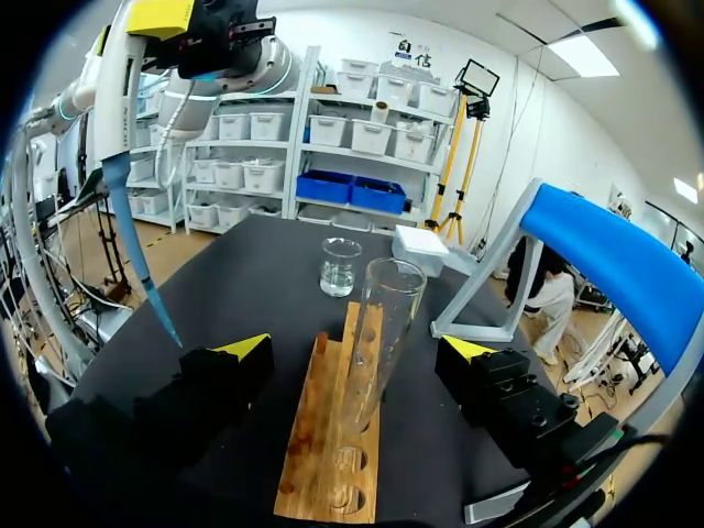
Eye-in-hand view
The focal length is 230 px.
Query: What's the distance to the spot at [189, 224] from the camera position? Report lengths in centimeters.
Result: Roughly 193.8 centimeters.
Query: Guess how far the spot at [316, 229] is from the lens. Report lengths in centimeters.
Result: Roughly 64.5 centimeters.
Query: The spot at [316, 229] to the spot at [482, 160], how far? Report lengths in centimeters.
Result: Roughly 217.4 centimeters.
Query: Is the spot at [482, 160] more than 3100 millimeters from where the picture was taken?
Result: No.
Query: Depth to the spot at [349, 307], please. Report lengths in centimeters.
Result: Roughly 24.2 centimeters.
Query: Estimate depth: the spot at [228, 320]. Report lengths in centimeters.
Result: Roughly 29.0 centimeters.
